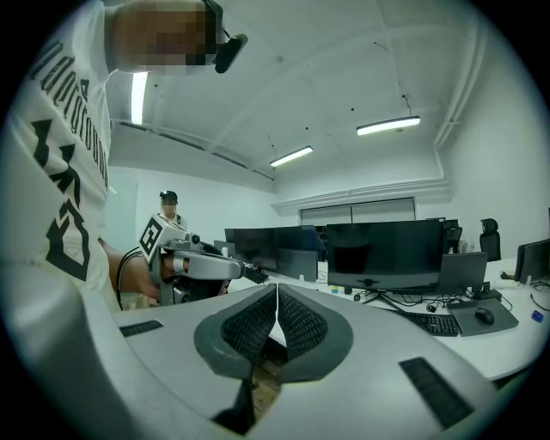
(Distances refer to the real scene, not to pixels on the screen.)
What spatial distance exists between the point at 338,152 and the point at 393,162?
4.921ft

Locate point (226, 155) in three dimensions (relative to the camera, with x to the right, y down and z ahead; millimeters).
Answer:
(-1569, -2026, 3575)

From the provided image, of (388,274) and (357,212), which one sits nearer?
(388,274)

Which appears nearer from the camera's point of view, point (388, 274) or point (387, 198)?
point (388, 274)

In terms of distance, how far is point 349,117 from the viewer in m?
2.158

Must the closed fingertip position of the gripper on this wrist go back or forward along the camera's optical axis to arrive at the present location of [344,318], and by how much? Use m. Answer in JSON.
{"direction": "back", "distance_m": 0.055}

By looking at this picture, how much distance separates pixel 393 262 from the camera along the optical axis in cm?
50.6

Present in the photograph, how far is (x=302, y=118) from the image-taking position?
7.743 feet

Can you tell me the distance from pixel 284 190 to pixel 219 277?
4789 millimetres

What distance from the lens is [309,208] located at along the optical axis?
4539 millimetres

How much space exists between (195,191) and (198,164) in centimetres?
76.8

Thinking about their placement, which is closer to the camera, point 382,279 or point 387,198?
point 382,279

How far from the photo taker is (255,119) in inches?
94.90

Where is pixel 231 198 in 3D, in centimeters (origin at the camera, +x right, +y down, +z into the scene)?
(-131.2, -63.3, 355.0)

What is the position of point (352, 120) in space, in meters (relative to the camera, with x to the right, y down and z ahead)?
(1.673, -2.240, 2.221)

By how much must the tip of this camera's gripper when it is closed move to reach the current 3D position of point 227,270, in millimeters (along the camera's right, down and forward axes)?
(-64, 16, 63)

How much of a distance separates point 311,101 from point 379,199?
298.3 cm

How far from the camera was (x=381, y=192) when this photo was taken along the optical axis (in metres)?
2.685

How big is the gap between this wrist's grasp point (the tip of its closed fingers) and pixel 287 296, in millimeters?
21

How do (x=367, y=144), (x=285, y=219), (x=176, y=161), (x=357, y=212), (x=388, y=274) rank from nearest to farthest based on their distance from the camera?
(x=388, y=274)
(x=176, y=161)
(x=367, y=144)
(x=357, y=212)
(x=285, y=219)

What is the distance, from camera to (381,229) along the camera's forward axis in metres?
0.547

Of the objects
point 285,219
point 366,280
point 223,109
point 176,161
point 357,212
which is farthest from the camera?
point 285,219

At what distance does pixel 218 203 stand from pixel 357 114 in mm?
3900

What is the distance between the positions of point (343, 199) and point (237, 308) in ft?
12.643

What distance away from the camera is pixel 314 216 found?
446.0cm

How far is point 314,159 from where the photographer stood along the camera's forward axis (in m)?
3.880

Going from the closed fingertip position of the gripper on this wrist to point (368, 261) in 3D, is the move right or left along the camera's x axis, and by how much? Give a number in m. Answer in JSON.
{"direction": "right", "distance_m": 0.481}
